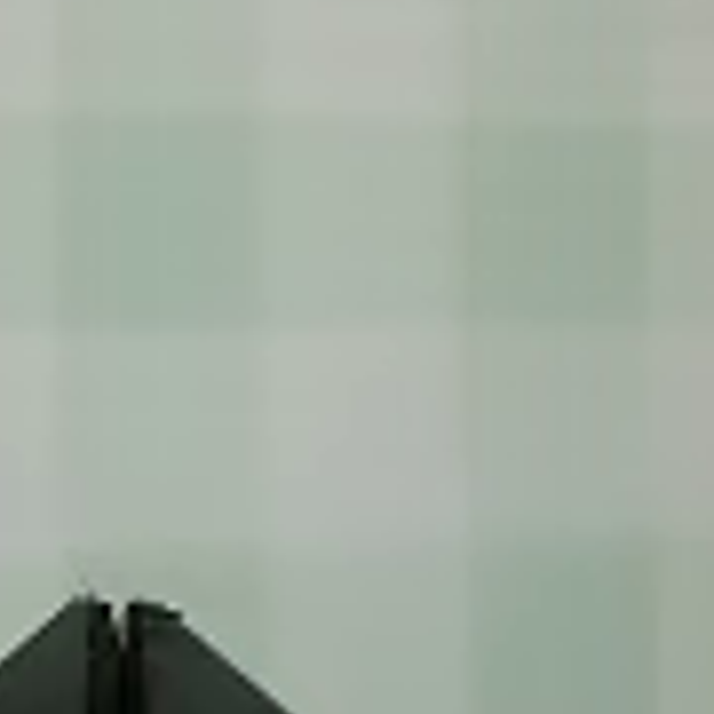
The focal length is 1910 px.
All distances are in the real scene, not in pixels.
Please determine how far apart the spot at (x=226, y=257) and the spot at (x=400, y=297) are.
Answer:
Roughly 3.4 centimeters
Please determine how far apart the spot at (x=67, y=257) and the spot at (x=289, y=551) are.
Answer:
Roughly 6.7 centimeters
Please determine how far apart the spot at (x=178, y=400) and the spot at (x=43, y=440) are.
Answer:
Roughly 2.5 centimeters
Give me the range from the camera to the spot at (x=400, y=297).
Answer:
Roughly 35.5 centimeters
Could you estimate how far the spot at (x=67, y=257) is from the camera?
Answer:
Roughly 33.5 centimeters
Camera distance of the spot at (x=289, y=551)?
Answer:
Roughly 34.6 centimeters
How far away does the spot at (x=289, y=257) sit from the point where this was shot?
Answer:
Roughly 34.8 centimeters
